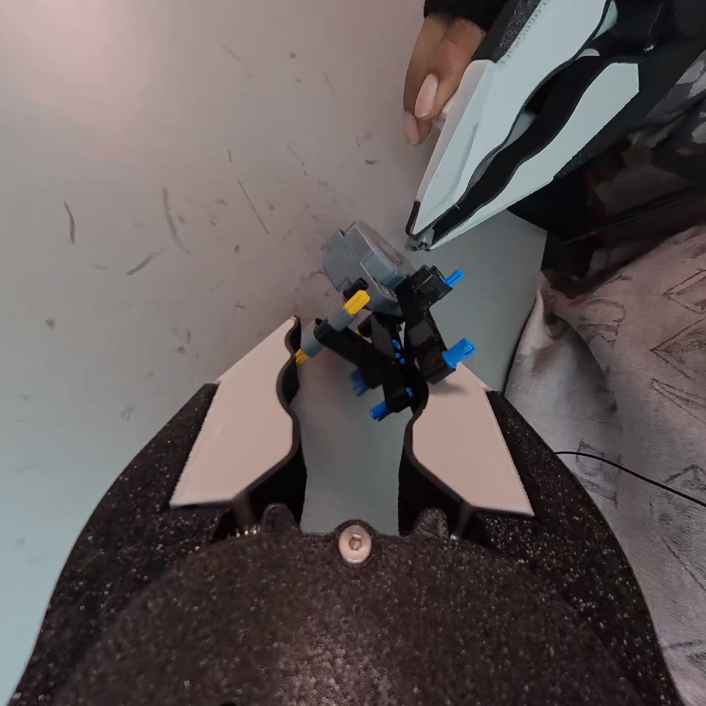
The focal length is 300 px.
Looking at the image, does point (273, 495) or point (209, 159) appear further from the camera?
point (209, 159)

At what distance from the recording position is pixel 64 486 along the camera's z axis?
4.08 inches

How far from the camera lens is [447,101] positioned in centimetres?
13.0

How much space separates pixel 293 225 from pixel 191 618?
0.156 m

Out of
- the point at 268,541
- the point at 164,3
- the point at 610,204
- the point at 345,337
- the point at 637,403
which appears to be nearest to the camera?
the point at 268,541

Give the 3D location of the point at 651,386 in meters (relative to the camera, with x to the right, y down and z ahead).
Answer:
(0.202, 0.023, 0.201)

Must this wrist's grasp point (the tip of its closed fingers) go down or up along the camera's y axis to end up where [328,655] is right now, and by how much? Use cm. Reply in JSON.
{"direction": "down", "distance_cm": 5.5}

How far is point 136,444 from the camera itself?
11.6cm

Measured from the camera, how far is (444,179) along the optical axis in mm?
128

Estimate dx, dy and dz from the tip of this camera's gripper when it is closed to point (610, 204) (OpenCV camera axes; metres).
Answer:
(0.270, -0.141, 0.158)

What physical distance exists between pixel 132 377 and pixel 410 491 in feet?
0.367

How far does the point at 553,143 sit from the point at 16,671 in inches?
10.83

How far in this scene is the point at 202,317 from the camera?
131 millimetres

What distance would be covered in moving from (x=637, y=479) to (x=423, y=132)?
9.68 inches

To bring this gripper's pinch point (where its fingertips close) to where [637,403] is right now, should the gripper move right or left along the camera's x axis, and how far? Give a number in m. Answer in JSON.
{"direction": "right", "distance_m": 0.194}

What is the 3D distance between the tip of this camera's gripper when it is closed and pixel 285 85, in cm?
13.4

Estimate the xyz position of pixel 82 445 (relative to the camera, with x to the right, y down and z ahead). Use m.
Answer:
(-0.098, 0.034, 0.107)

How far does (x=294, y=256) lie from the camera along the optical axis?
0.156 meters

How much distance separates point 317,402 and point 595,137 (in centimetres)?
17.8

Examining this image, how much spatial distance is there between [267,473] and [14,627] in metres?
0.112

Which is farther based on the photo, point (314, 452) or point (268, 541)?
point (314, 452)

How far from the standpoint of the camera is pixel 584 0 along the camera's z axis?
0.320ft

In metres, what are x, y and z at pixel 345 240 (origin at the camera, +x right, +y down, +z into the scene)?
(-0.003, -0.046, 0.121)

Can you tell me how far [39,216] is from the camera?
0.343 ft

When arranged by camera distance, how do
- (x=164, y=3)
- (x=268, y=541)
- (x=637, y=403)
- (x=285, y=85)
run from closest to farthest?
(x=268, y=541)
(x=164, y=3)
(x=285, y=85)
(x=637, y=403)

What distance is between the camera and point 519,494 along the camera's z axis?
0.209ft

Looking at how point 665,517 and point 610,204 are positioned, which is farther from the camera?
point 610,204
